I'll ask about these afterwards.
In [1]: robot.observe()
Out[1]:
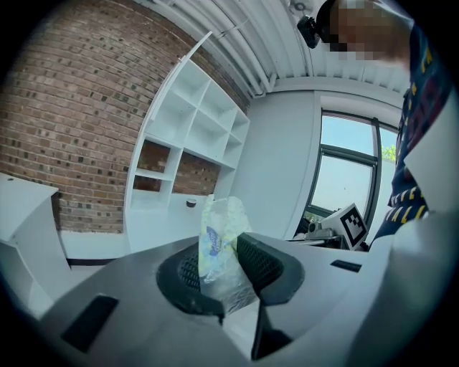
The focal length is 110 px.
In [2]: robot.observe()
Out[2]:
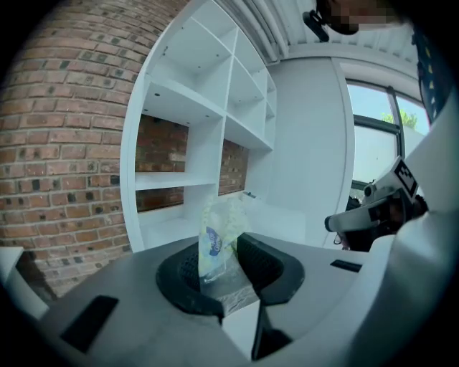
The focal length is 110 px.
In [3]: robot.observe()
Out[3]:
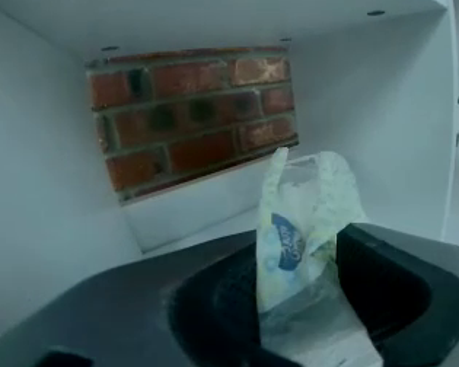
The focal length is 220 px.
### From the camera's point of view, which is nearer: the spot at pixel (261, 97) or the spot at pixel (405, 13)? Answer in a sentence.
The spot at pixel (405, 13) is nearer.

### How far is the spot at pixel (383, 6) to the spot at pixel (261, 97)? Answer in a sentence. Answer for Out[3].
The distance is about 0.301 m.

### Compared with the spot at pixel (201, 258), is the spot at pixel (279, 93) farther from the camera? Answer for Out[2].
Yes

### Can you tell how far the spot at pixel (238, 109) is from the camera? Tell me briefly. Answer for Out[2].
Estimated at 0.762 m.

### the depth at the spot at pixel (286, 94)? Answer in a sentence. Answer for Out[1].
I'd estimate 1.316 m.

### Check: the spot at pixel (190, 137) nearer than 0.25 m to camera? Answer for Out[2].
No

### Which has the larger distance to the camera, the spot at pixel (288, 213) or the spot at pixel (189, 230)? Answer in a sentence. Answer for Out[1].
The spot at pixel (288, 213) is deeper.

